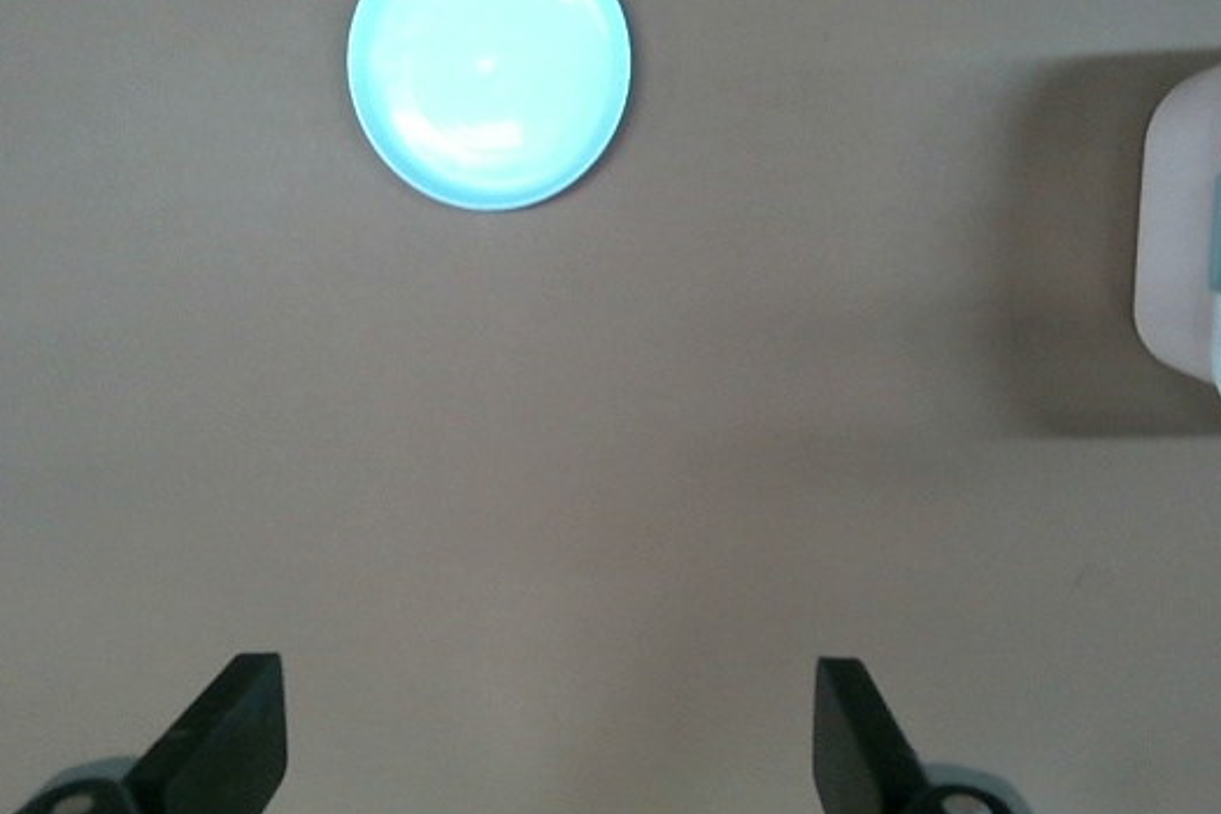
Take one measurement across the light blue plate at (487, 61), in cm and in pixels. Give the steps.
Real size ≈ 18.4 cm
Opposite edges: (347, 60), (629, 60)
Size in pixels = 629 - 347 = 282 px
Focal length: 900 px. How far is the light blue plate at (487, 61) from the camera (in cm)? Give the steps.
Distance from the camera = focal length × real size / size in pixels = 900 × 18.4 / 282 = 58.7 cm
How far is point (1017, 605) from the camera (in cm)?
65.1
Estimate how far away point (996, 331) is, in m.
0.618
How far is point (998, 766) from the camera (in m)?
0.674
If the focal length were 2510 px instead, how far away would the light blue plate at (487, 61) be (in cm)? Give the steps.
Distance from the camera = focal length × real size / size in pixels = 2510 × 18.4 / 282 = 163.8 cm
